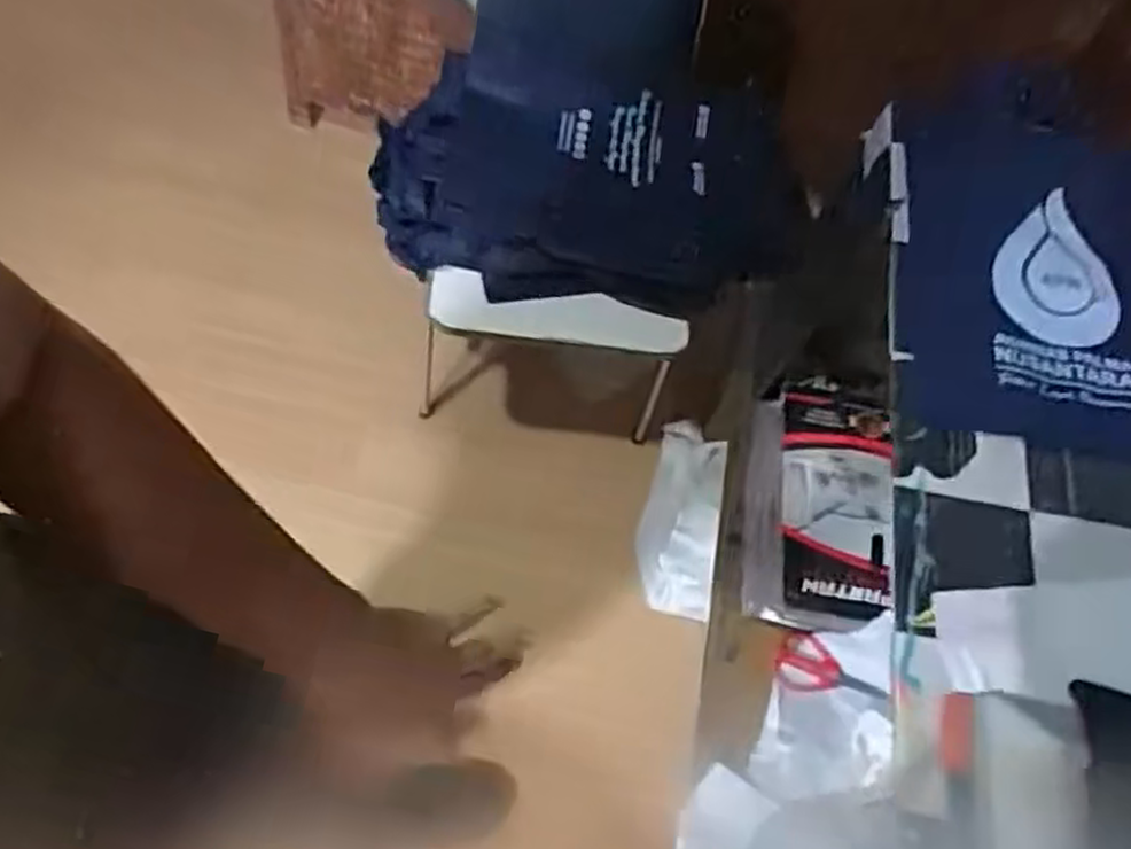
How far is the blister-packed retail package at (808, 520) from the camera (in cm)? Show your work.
Opposite edges: (817, 379), (812, 630)
Physical size across the line of sight ≈ 34.5 cm
Size in the image = sqrt((817 - 812)^2 + (630 - 379)^2) = 251 px
Focal length ≈ 880 px
Distance = focal length * physical size / size in the image = 880 * 34.5 / 251 = 121.0 cm
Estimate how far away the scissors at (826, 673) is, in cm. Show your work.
Opposite edges: (778, 680), (887, 690)
Physical size across the line of sight ≈ 14.5 cm
Size in the image = sqrt((887 - 778)^2 + (690 - 680)^2) = 109 px
Distance = focal length * physical size / size in the image = 880 * 14.5 / 109 = 117.1 cm
